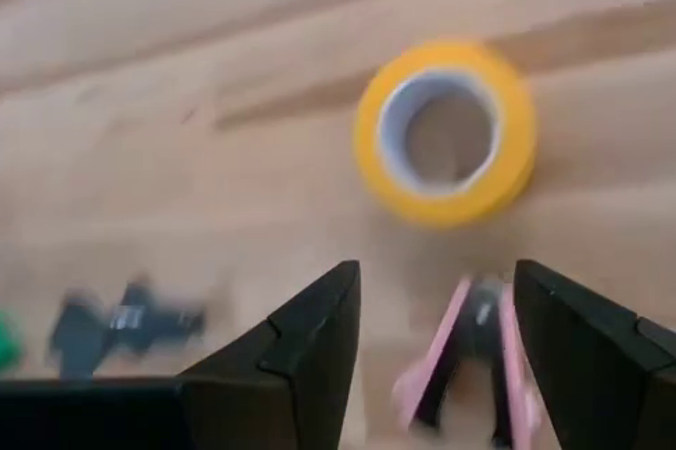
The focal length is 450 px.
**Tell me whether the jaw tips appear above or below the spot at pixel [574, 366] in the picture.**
above

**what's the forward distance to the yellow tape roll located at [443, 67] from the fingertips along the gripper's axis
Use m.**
around 0.062 m

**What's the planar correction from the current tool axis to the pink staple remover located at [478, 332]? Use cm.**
right: 1.8 cm; down: 5.0 cm

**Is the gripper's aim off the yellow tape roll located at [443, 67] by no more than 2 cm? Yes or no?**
no

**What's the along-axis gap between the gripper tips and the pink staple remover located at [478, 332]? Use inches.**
around 1.7 in

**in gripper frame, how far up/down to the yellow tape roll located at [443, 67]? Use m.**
up: 0.044 m

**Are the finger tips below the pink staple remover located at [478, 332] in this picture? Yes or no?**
no

